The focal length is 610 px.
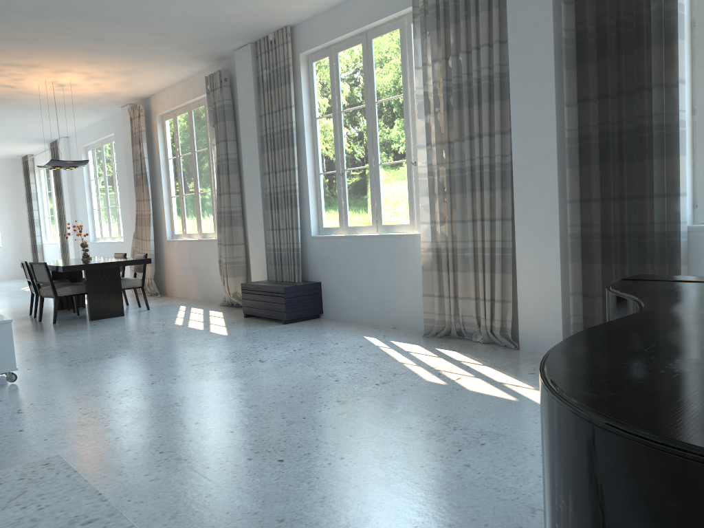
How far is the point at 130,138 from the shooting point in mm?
10303

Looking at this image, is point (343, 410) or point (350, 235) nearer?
point (343, 410)

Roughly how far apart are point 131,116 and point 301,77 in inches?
182

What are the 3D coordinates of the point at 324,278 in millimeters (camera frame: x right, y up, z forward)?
(-308, -78, 6755)

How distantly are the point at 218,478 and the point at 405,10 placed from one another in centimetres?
442

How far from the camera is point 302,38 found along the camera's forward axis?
6605mm

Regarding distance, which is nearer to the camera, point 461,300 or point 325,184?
point 461,300

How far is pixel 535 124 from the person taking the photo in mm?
4411

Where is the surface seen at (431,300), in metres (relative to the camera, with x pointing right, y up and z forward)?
(0.70, -0.25, 5.39)

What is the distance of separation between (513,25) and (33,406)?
4.25 m

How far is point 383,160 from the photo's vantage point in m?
5.99

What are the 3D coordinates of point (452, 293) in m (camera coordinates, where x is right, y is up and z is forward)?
(0.85, -0.19, 5.20)

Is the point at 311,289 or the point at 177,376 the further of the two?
the point at 311,289

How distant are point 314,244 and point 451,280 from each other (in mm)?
2108

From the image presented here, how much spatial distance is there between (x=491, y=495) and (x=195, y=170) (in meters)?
7.69

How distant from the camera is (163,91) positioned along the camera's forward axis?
941 cm

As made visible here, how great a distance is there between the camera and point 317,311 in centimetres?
679

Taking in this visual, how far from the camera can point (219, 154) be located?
792 cm

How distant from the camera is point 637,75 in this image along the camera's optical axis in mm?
3818

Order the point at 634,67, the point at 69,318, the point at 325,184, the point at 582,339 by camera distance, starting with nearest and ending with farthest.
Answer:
the point at 582,339
the point at 634,67
the point at 325,184
the point at 69,318

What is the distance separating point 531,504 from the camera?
2262 mm

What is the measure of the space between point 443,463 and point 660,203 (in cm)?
227

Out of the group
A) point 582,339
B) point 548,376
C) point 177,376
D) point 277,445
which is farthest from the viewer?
point 177,376
